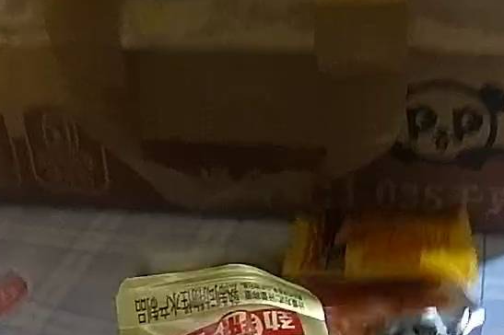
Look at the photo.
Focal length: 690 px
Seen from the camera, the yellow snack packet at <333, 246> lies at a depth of 10 in.
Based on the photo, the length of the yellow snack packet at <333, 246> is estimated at 3 in.
